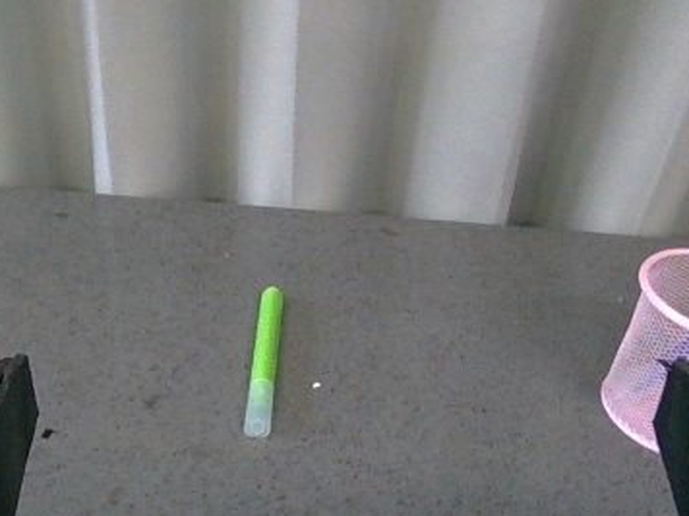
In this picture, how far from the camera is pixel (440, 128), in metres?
Around 0.654 m
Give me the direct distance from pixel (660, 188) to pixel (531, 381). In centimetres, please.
Around 26.1 cm
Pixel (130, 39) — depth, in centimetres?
Around 60.0 cm
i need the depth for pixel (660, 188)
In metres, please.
Around 0.684 m
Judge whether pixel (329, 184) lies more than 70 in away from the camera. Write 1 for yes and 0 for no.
0
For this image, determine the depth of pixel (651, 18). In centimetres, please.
Around 60.8 cm
